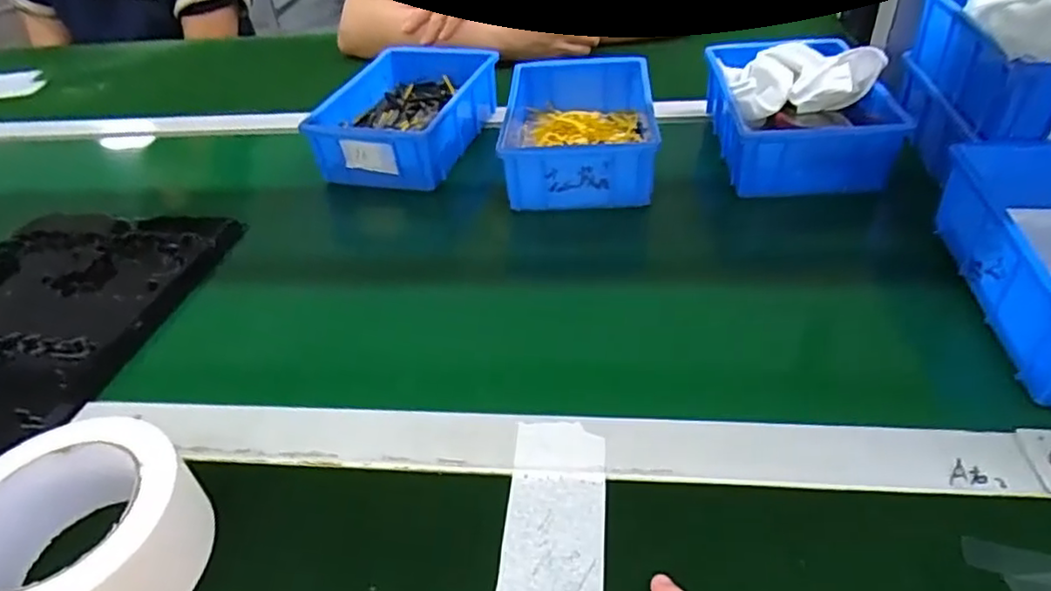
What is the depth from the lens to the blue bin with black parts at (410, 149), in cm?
69.2
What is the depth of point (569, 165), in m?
0.604
